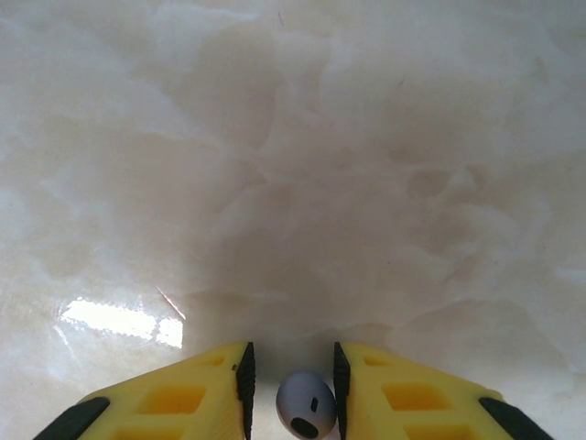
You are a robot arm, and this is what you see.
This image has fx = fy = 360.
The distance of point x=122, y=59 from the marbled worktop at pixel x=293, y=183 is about 4.6 cm.
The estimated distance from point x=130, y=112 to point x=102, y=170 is 1.5 cm.
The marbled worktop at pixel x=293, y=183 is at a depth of 8.4 cm.
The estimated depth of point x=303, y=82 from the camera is 7.9 cm.
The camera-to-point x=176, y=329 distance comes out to 9.2 cm.
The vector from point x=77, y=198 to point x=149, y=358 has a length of 4.4 cm.
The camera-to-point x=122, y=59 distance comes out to 7.8 cm.
